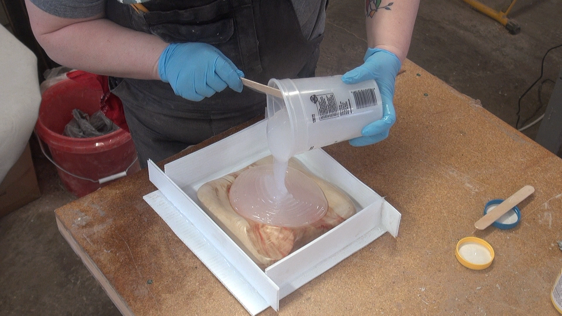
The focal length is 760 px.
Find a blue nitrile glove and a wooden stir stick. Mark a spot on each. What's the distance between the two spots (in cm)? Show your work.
Blue nitrile glove: at (385, 83), depth: about 121.6 cm
Wooden stir stick: at (504, 207), depth: about 122.4 cm
Gap in the image plane: about 27.8 cm
Depth gap = 122.4 - 121.6 = 0.8 cm
Total distance = sqrt(gap in the image plane^2 + depth gap^2) = sqrt(27.8^2 + 0.8^2) = 27.8 cm
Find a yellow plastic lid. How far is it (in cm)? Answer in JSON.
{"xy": [474, 253], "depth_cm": 118.0}
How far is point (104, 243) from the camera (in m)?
1.172
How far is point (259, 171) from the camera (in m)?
1.262
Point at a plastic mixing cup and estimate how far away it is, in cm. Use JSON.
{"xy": [318, 113], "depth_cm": 109.8}
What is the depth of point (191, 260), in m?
1.159
